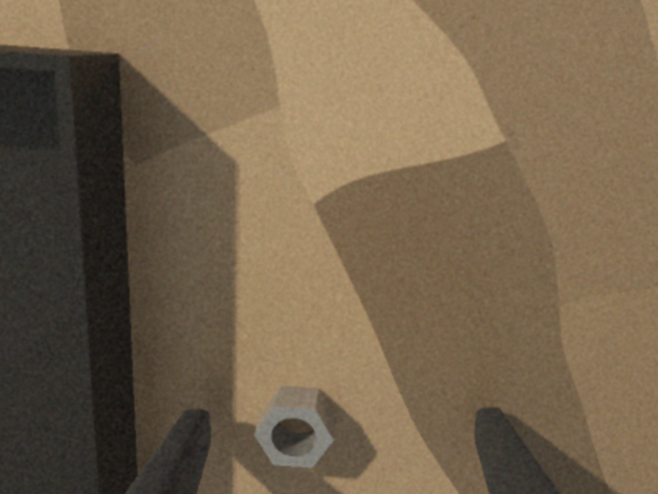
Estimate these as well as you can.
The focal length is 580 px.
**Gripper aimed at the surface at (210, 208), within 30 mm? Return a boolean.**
False

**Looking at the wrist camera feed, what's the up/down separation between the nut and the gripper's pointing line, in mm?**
Down by 5 mm.

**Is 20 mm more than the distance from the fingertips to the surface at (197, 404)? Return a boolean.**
False

